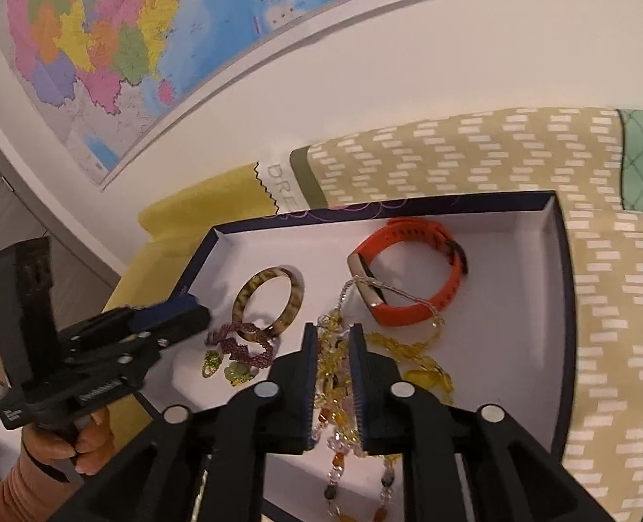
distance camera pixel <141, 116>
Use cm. 32.4cm.
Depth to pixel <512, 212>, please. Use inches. 5.5in.
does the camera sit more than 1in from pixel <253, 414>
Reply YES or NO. YES.
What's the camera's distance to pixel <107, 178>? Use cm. 53.2cm.
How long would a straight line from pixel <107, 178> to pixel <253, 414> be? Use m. 0.705m.
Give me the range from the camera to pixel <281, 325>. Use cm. 19.6cm.
